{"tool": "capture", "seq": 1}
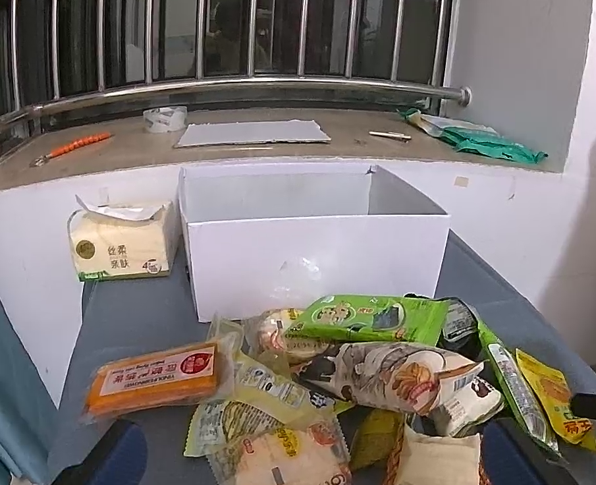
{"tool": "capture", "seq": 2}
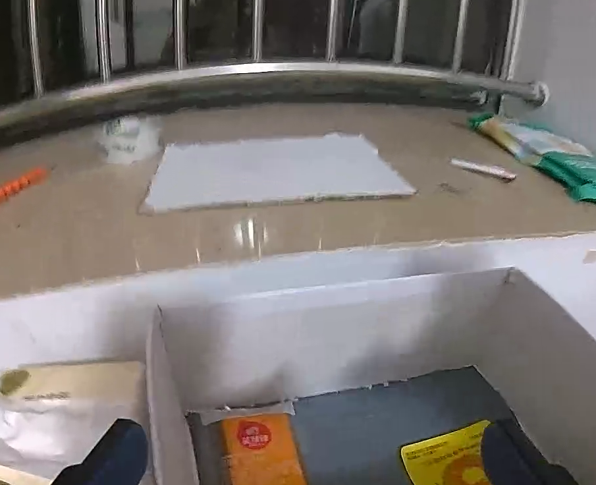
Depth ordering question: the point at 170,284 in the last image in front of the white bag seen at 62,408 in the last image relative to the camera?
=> no
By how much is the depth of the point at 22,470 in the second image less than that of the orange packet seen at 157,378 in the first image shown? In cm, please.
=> 13.8
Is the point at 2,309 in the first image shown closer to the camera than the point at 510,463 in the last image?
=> no
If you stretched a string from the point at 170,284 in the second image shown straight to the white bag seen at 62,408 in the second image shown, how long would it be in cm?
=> 11.9
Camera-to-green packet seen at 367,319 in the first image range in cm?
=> 35.6
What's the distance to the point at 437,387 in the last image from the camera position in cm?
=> 33.2
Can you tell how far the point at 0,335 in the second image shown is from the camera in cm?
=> 26.5
